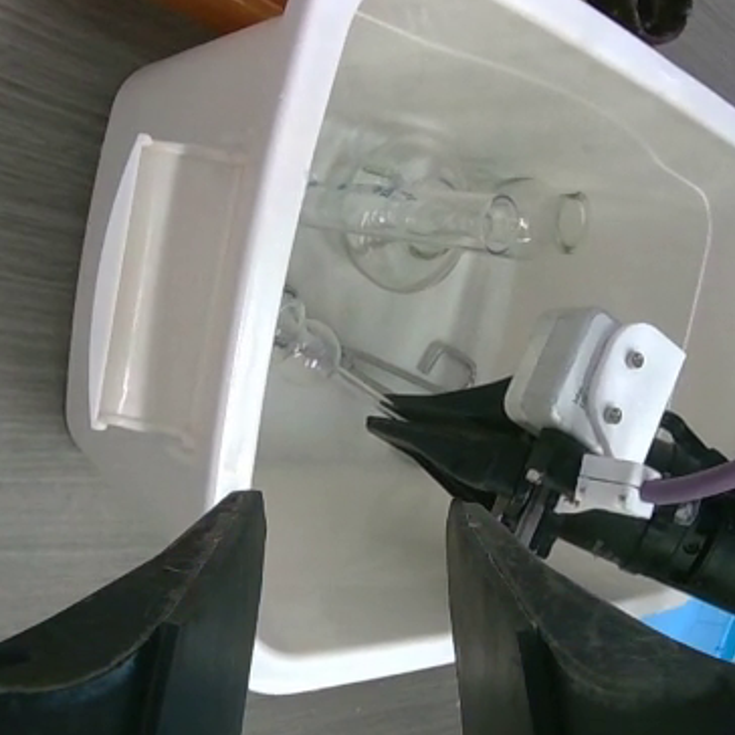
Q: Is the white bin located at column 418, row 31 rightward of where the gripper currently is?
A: yes
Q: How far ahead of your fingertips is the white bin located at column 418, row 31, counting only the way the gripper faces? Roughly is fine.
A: Still 0.18 m.
